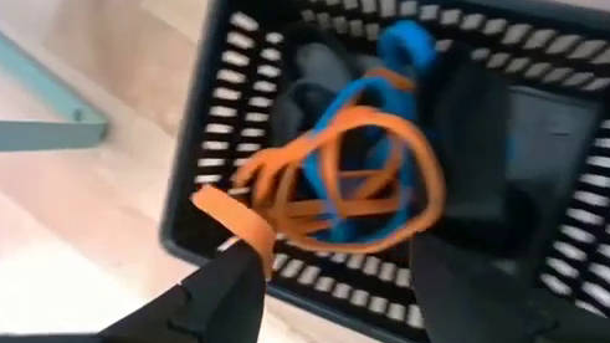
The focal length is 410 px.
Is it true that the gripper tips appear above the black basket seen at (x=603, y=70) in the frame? No.
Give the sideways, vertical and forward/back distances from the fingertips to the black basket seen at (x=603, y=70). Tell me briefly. 3.4 inches right, 1.7 inches up and 1.5 inches forward.
